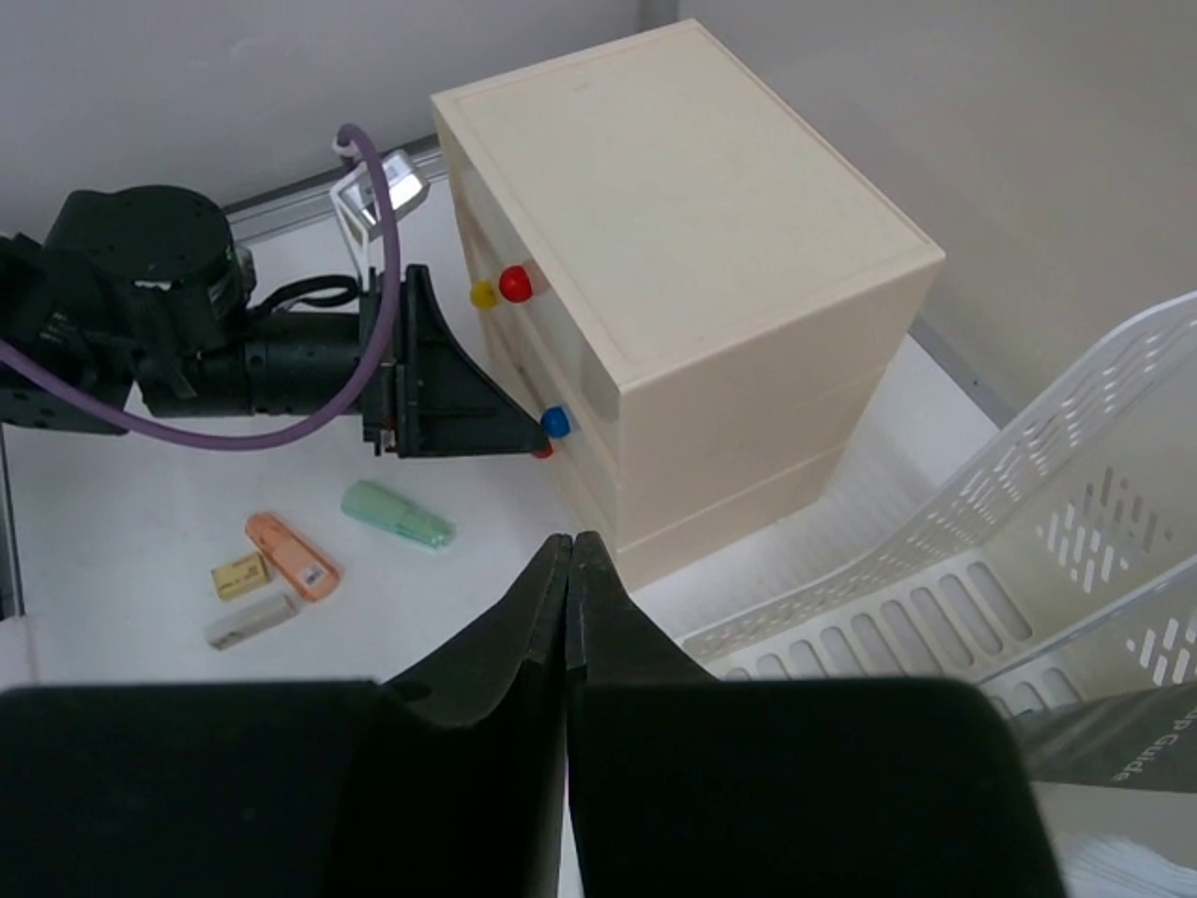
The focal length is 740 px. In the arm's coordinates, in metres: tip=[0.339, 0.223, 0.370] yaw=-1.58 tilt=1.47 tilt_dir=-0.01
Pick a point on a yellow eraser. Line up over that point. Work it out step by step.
Yellow eraser: at (244, 575)
Going straight down, the gripper lands at: (580, 813)
Error right in the picture ~ -0.231 m
Error up in the picture ~ 0.146 m
Picture right, in the arm's axes = (cos(yaw), sin(yaw)) = (cos(-1.58), sin(-1.58)) = (-0.009, -1.000)
Picture up, in the arm's axes = (-sin(yaw), cos(yaw)) = (1.000, -0.009)
Move = error right * picture right + error up * picture up = -0.231 * (-0.009, -1.000) + 0.146 * (1.000, -0.009) = (0.148, 0.230) m
New position = tip + move = (0.339, 0.223) + (0.148, 0.230) = (0.487, 0.453) m
Distance to move = sqrt(0.148**2 + 0.230**2) = 0.274 m
Lined up before moving (within 0.02 m)? 0.274 >= 0.02, so no
